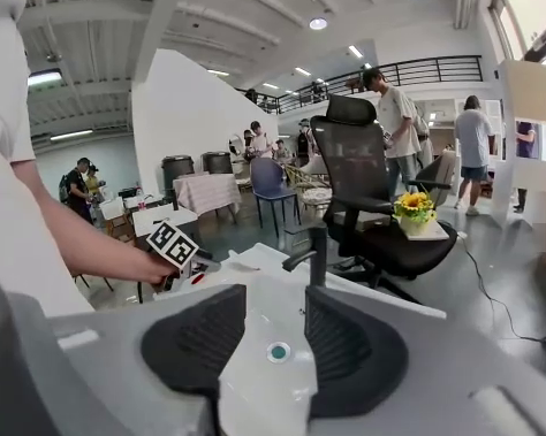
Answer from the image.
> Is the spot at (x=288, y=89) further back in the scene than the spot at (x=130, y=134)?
yep
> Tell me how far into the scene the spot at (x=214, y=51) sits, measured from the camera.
4.85m
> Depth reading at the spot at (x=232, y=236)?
1.95m
